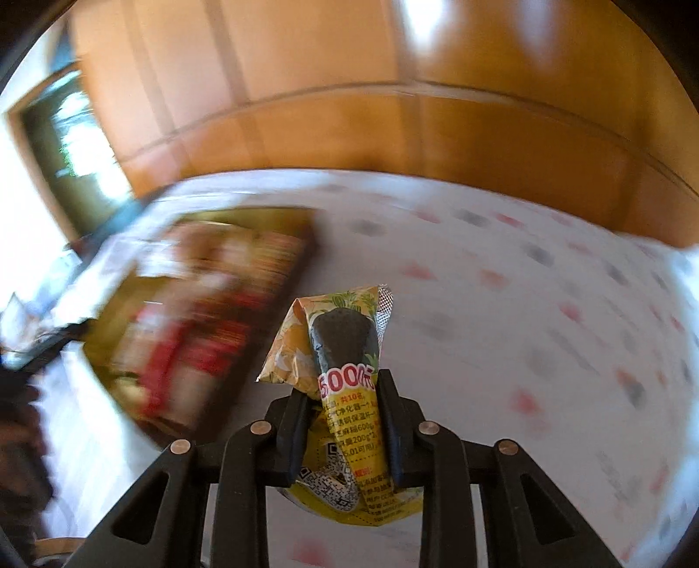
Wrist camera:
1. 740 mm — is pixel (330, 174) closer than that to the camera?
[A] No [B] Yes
[B] Yes
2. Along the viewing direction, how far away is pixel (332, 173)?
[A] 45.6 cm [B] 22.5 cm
[A] 45.6 cm
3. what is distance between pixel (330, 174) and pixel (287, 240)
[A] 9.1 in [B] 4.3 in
[A] 9.1 in
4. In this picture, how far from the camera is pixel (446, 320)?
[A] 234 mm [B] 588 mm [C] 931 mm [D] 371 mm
[A] 234 mm
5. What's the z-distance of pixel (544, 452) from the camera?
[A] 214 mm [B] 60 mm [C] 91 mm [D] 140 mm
[D] 140 mm
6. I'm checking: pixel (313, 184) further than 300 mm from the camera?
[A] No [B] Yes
[B] Yes
